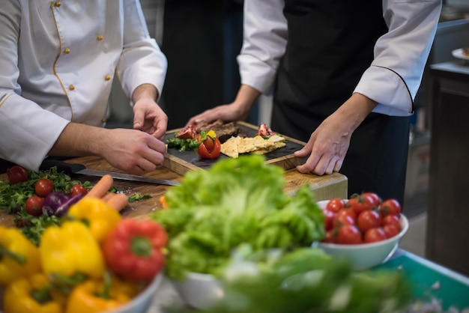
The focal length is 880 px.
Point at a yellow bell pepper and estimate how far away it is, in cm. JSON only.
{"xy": [71, 251], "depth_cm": 125.8}
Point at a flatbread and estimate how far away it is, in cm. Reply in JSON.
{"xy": [251, 145], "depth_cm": 203.0}
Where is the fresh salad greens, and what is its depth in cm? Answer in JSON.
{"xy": [234, 215], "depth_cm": 134.2}
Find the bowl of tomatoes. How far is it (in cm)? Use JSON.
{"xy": [362, 229], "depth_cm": 148.8}
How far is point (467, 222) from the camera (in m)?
2.72
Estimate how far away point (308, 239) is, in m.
1.37
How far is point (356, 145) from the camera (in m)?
2.20
